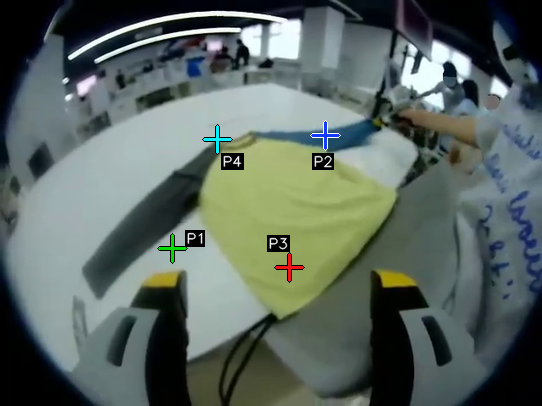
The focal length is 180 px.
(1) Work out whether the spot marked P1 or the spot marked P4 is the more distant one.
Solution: The spot marked P4.
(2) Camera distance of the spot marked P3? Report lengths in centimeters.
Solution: 24.2 cm.
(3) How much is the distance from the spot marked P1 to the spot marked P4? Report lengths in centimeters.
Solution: 35.8 cm.
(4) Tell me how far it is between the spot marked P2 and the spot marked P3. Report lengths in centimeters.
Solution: 45.6 cm.
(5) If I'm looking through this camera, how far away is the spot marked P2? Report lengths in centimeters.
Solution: 55.2 cm.
